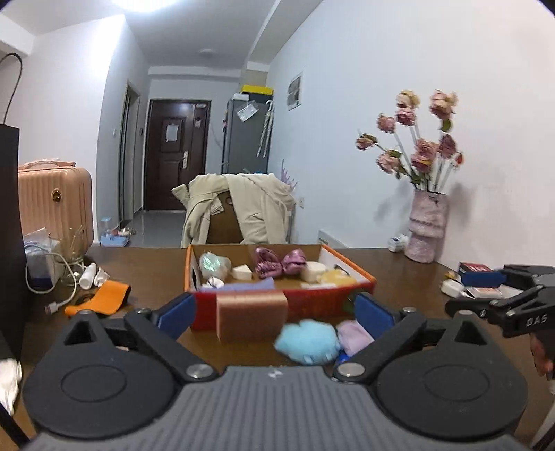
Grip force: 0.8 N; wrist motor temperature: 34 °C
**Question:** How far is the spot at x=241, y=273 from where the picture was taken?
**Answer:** ~55.2 cm

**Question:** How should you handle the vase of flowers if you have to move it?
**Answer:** Gently, keeping it upright

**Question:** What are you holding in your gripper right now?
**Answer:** Nothing that can be seen

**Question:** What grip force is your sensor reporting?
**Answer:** My sensor is reporting a grip force of 0.8 N.

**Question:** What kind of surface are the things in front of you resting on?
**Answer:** They are resting on a brown surface inside a room with pale walls.

